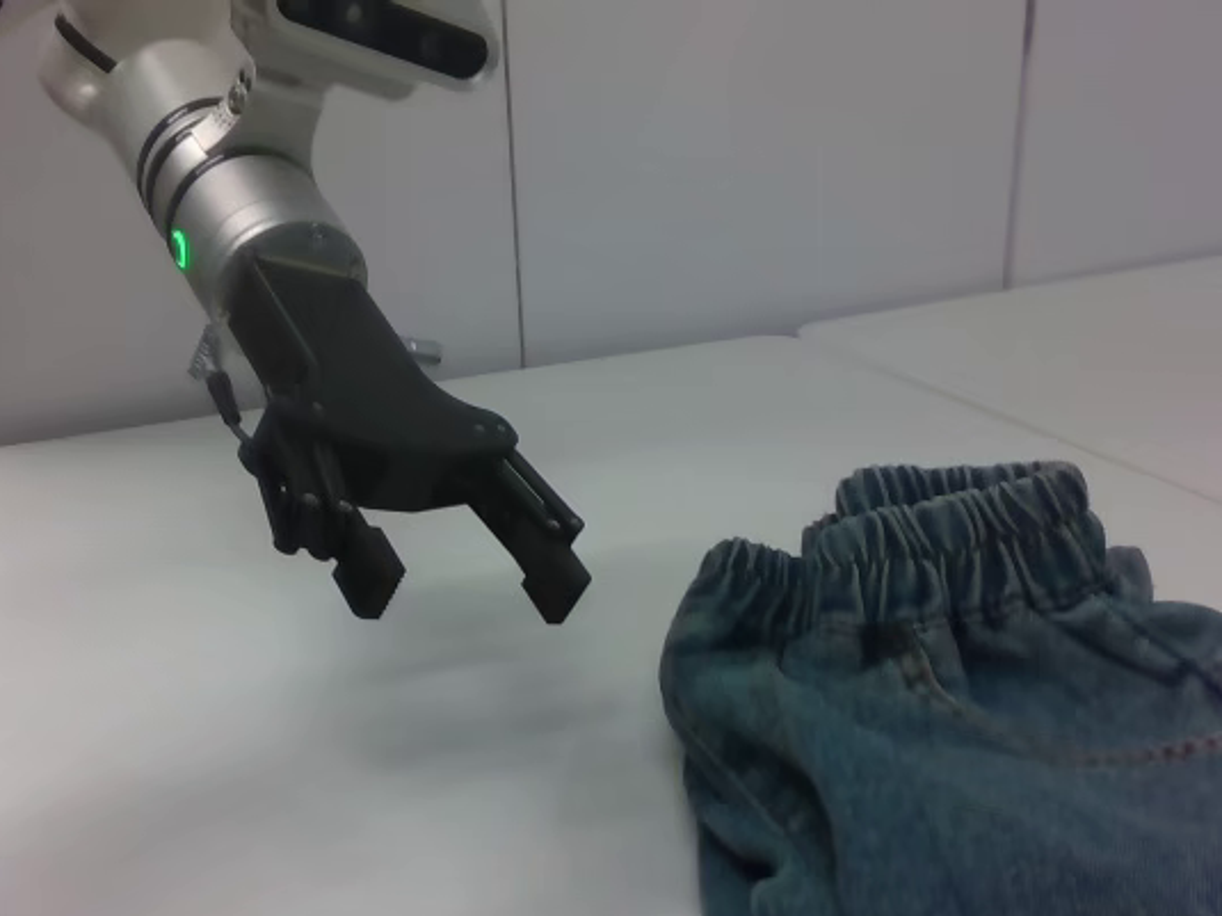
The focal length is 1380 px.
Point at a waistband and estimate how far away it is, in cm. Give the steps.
Location: (919, 547)
Edge pixels: (701, 566), (1098, 524)
Size in the image = sqrt((1098 - 701)**2 + (566 - 524)**2) = 399 px
Real size ~ 13.1 cm
Depth = focal length * real size / size in the image = 1380 * 13.1 / 399 = 45.3 cm
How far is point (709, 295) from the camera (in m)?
0.996
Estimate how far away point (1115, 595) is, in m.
0.471
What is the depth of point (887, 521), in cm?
46.0
